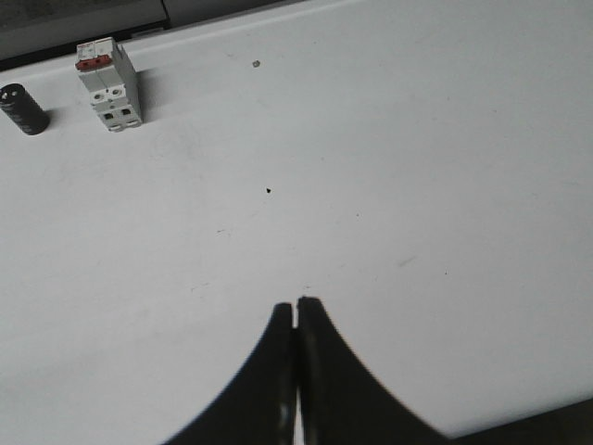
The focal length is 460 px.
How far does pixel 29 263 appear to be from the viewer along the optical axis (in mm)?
405

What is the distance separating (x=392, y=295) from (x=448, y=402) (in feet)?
0.272

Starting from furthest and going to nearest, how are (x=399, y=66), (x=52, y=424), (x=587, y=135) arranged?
(x=399, y=66) > (x=587, y=135) > (x=52, y=424)

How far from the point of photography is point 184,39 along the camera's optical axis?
53.0 cm

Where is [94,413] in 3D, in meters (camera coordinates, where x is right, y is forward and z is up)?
(-0.145, 0.335, -0.146)

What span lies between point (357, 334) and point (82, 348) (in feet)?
0.703

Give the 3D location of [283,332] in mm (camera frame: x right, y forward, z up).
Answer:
(-2, 95, -25)

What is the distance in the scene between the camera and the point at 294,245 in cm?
38.7

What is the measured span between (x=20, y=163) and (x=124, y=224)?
0.474 ft

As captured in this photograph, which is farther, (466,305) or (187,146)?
(187,146)

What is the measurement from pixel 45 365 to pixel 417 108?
0.394 metres

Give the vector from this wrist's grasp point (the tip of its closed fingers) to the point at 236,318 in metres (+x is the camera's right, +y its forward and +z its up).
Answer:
(-0.048, 0.244, -0.052)

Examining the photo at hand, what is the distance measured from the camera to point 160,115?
1.564ft

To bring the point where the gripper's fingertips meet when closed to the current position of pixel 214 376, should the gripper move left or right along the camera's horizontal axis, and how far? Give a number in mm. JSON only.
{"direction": "left", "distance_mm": 61}

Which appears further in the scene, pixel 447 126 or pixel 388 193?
pixel 447 126

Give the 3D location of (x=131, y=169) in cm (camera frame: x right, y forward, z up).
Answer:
(-15.8, 44.6, 4.1)

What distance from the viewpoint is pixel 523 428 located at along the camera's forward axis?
30.4 cm

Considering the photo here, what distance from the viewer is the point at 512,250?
0.365 meters

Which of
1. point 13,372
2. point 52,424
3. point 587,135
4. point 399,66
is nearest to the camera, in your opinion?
point 52,424

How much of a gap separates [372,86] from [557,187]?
0.194 metres

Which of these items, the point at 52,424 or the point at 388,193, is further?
the point at 388,193

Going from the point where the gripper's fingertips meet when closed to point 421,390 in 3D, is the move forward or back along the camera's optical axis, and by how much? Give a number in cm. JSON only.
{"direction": "forward", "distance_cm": 20.4}

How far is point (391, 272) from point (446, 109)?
179 mm

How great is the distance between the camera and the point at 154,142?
1.509 ft

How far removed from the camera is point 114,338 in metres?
0.362

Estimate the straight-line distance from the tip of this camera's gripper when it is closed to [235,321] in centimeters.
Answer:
25.3

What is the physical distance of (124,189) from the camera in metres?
0.434
